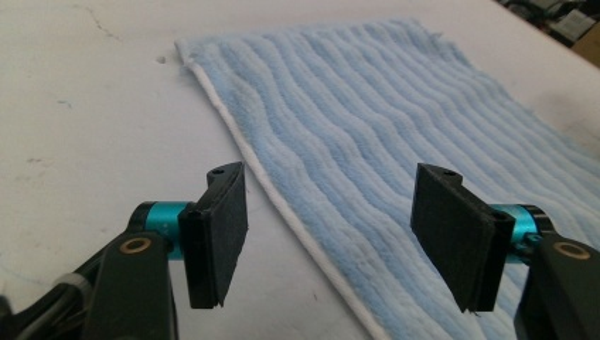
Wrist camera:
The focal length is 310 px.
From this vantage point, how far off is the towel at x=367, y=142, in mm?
It's roughly 191 mm from the lens.
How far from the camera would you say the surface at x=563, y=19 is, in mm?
The camera is 2560 mm from the surface at x=563, y=19.
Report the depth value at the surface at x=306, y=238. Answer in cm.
I'd say 13.9 cm.
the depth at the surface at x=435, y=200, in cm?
Close to 9.2 cm.
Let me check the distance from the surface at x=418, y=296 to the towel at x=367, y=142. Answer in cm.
Around 9.2 cm, point to point.
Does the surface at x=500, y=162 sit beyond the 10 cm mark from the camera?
Yep
